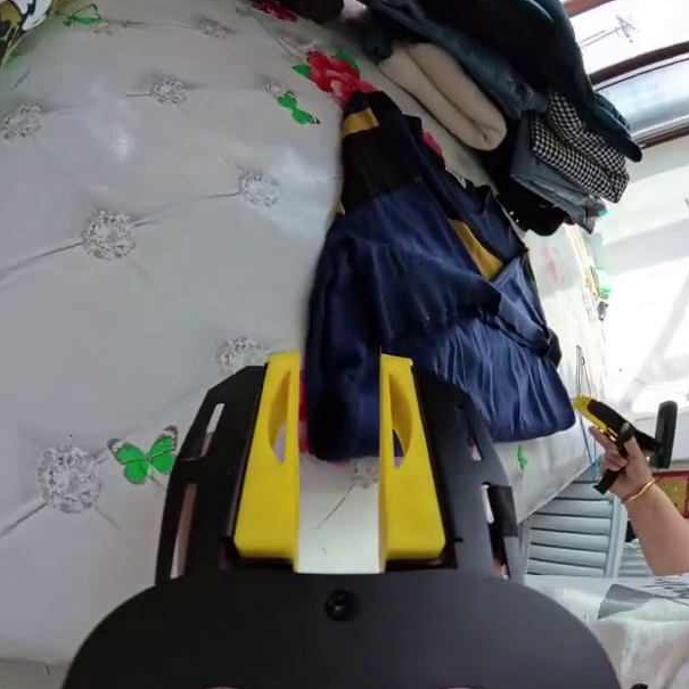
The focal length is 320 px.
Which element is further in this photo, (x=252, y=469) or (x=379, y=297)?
(x=379, y=297)

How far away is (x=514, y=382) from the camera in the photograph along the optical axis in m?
0.43

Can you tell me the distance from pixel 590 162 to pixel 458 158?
31.1cm

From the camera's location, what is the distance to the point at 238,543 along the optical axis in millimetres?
59

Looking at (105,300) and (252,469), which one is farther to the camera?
(105,300)

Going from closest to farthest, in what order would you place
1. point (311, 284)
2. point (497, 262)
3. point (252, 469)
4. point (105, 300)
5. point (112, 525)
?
point (252, 469), point (112, 525), point (105, 300), point (311, 284), point (497, 262)

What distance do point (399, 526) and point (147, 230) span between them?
0.700 feet

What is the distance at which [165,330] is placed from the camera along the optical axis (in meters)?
0.18

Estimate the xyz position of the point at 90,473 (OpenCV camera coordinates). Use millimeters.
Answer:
(-134, 66, 128)

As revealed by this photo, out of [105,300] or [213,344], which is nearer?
[105,300]

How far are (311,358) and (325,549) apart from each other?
14.2cm

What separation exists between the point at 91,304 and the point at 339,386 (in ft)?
0.56

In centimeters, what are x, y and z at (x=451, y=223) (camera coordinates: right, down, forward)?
(14.5, -16.5, 40.5)

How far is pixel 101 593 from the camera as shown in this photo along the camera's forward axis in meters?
0.11

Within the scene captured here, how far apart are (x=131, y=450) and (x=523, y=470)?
0.55 metres

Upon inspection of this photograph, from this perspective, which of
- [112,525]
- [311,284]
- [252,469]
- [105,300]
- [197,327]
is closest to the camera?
[252,469]

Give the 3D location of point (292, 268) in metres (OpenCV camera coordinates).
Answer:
(-0.041, -0.060, 0.245)

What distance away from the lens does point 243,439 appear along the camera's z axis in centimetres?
8.2

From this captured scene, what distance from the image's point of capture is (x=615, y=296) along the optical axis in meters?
1.67

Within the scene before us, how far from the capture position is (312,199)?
0.900 feet

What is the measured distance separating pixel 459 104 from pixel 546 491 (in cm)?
76.7

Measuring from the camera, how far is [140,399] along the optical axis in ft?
0.52

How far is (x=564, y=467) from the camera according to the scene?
24.40 inches
